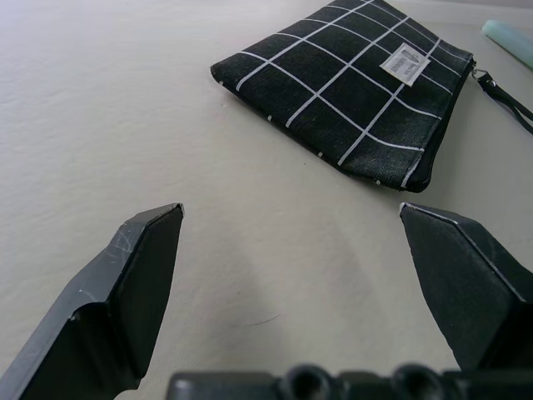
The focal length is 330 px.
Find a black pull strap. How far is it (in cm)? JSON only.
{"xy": [485, 81], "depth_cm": 27.3}
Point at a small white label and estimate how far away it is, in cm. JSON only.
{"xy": [405, 62], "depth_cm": 22.7}
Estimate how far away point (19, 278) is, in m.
0.107
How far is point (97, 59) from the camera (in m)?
0.179
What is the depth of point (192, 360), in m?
0.107
